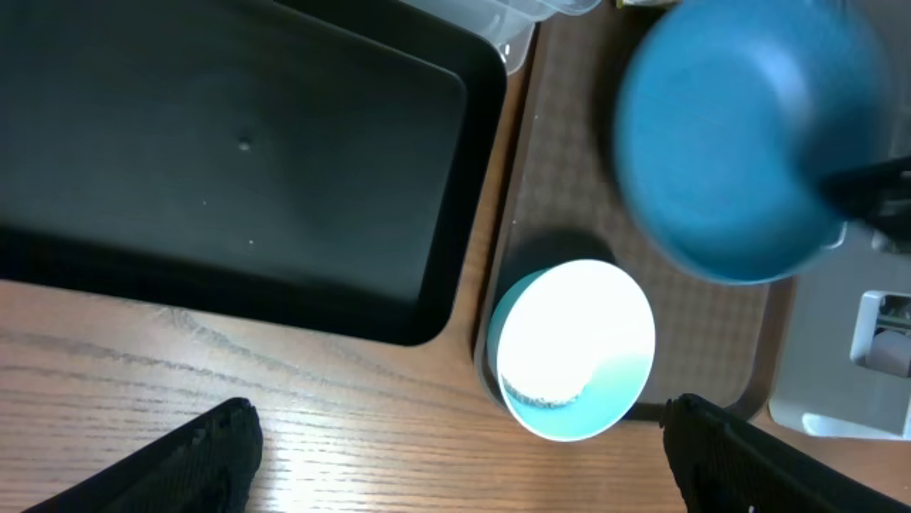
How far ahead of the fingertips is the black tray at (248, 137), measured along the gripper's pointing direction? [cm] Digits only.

19.7

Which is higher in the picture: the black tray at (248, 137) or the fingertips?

the black tray at (248, 137)

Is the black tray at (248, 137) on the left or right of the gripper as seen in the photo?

left

